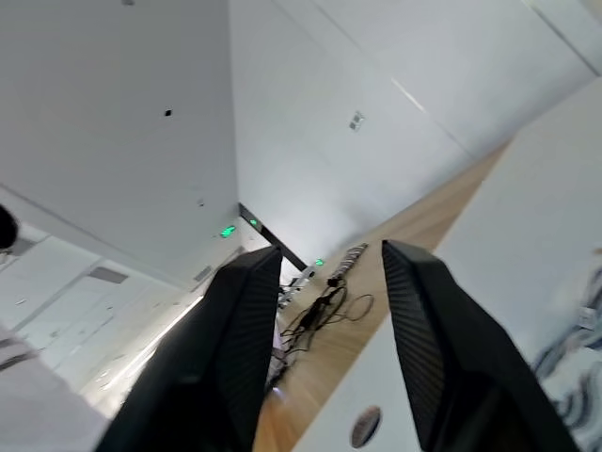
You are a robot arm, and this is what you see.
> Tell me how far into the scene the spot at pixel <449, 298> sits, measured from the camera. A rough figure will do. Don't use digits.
seven centimetres
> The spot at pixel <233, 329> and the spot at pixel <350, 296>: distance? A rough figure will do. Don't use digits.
ninety-two centimetres
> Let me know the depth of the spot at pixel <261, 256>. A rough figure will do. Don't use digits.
nine centimetres
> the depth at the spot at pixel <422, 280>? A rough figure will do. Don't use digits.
seven centimetres
